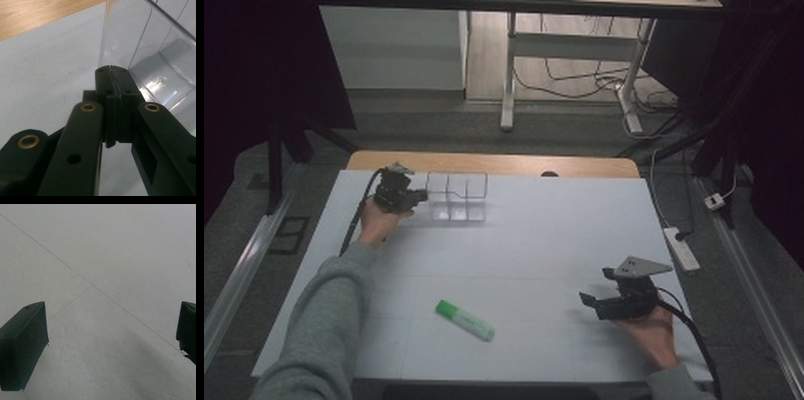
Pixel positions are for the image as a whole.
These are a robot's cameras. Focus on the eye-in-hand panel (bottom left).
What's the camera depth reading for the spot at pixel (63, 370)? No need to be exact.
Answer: 12 centimeters
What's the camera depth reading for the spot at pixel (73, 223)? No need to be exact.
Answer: 22 centimeters
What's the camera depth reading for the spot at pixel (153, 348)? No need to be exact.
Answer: 13 centimeters
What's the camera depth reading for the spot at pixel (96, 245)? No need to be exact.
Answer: 19 centimeters
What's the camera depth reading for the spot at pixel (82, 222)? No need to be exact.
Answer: 22 centimeters
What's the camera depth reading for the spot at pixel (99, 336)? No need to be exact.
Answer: 13 centimeters
